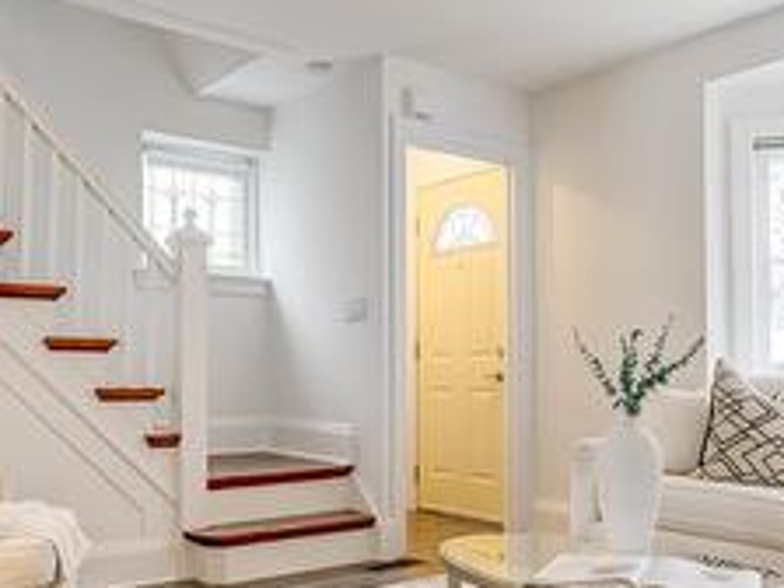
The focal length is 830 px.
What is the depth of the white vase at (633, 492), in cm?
221.7
